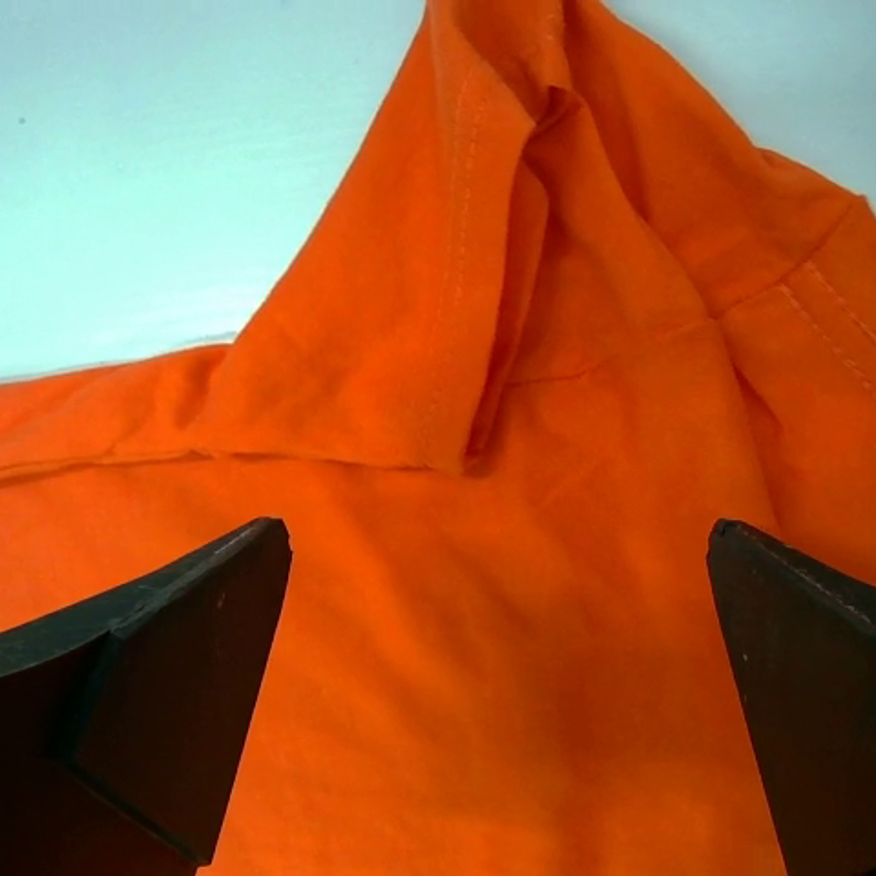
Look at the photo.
Is the cloth @ (575, 327) on the left or right of the gripper as seen in the photo?
1) left
2) right
2) right
how far do I still have to push forward to be even with the cloth @ (575, 327)
1) 4.4 cm
2) 7.0 cm
2) 7.0 cm
